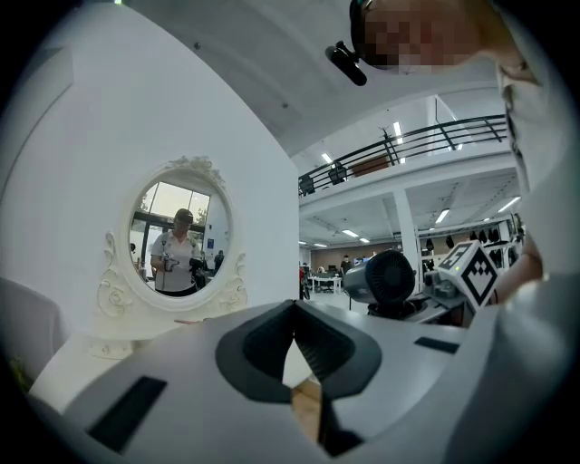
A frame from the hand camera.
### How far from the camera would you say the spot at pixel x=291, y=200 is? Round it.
112 cm.

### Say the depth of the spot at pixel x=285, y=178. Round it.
110 cm.

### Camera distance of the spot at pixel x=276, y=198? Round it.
98 cm.

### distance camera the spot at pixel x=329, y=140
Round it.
392 cm.

